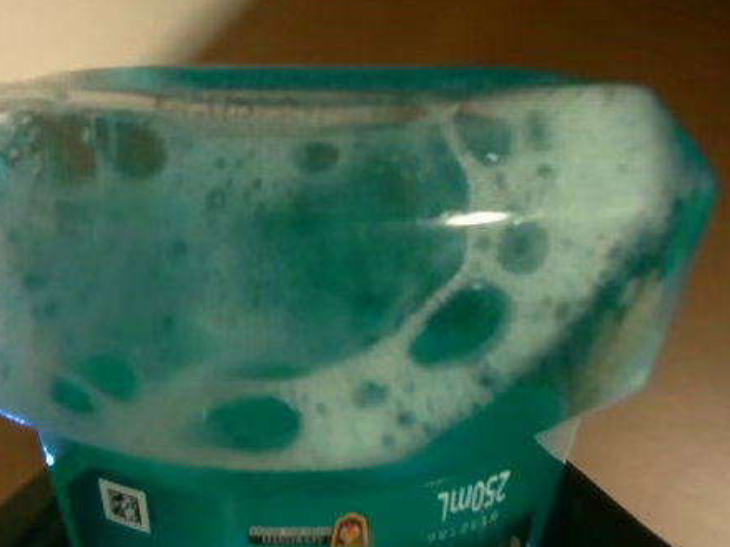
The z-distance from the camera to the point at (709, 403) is 0.292 m.
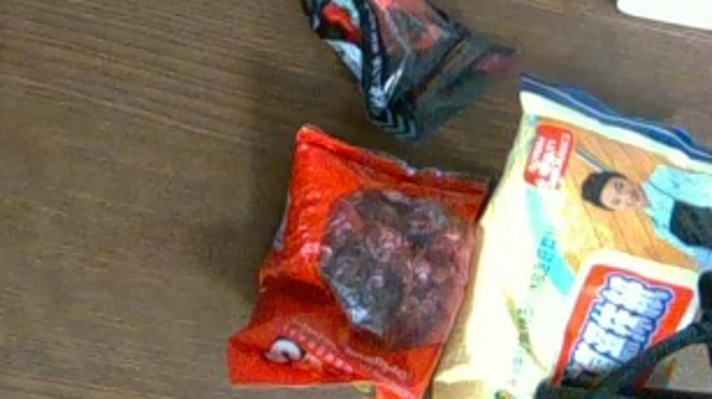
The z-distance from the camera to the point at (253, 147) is 0.391 m.
